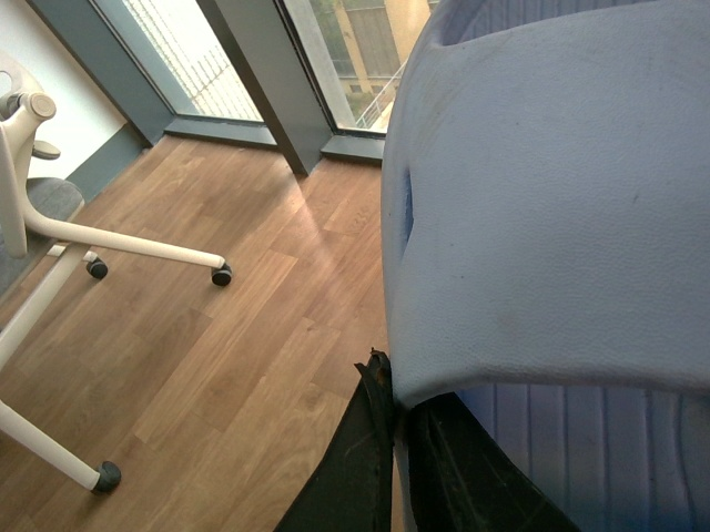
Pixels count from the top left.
Depth reading at the spot at column 533, row 101 in centimeters? A rough figure will do.
Roughly 7 cm.

Need the closer of the spot at column 223, row 172 and the spot at column 60, row 272 to the camera.
The spot at column 60, row 272 is in front.

Distance of the spot at column 192, row 335 from the lens in centimeters? A rough figure will do.
It's roughly 103 cm from the lens.

Give me the range from the camera to the spot at column 501, row 178. Use centimeters. A rough figure will do.
Close to 7 cm.

Is the spot at column 450, row 19 less than 7 cm from the camera?
No

What's the camera's distance to the spot at column 311, row 43 in centimeters? A rough figure will do.
Depth: 105 cm.

